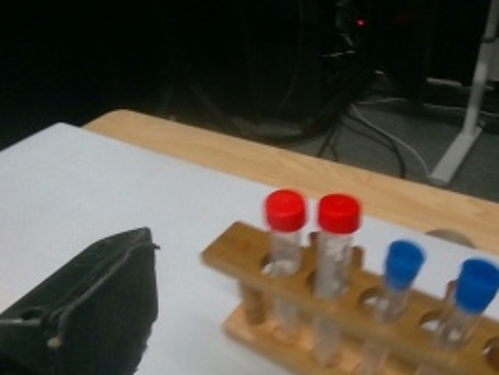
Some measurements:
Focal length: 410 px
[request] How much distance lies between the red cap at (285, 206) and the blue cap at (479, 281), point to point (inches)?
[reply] ~3.5 inches
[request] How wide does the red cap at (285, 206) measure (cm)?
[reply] ~1.8 centimetres
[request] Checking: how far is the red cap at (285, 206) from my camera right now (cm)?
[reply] ~19.1 centimetres
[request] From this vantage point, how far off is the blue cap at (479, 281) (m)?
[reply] ~0.157 metres
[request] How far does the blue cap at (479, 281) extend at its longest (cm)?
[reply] ~2.2 centimetres
